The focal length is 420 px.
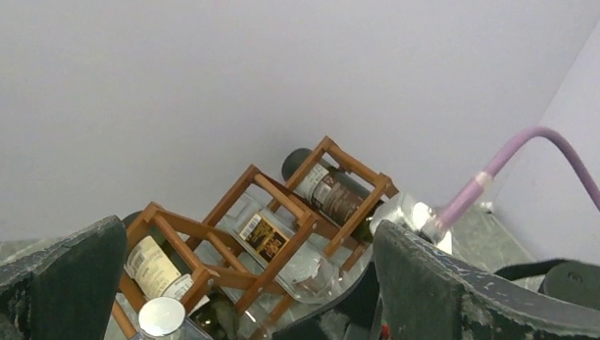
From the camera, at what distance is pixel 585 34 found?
2.711ft

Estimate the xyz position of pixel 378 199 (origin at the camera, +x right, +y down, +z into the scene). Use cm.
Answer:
(11.5, 4.3, 63.5)

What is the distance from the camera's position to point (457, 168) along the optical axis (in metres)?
0.94

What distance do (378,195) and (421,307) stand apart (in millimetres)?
527

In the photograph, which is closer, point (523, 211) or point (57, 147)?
point (57, 147)

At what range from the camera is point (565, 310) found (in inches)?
3.02

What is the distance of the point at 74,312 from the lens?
10.2cm

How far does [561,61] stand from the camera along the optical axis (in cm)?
84.8

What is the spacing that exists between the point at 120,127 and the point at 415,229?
551mm

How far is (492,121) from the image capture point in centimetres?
88.8

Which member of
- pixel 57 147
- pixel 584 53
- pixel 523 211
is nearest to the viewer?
pixel 57 147

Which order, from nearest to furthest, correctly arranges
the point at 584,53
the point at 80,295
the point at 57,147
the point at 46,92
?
1. the point at 80,295
2. the point at 46,92
3. the point at 57,147
4. the point at 584,53

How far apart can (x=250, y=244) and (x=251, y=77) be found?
26.5cm

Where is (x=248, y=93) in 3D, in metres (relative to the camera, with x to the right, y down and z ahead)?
(-0.085, -0.124, 0.687)

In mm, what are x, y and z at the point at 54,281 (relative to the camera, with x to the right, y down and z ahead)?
(-56, 26, 92)

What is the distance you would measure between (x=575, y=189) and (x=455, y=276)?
0.91m

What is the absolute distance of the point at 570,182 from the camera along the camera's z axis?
2.847ft

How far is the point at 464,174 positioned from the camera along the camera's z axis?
37.68 inches

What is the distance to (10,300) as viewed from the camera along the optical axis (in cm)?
7.5

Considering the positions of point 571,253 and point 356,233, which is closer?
point 356,233

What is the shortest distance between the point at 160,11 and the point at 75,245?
0.55 m

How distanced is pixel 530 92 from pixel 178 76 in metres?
0.68
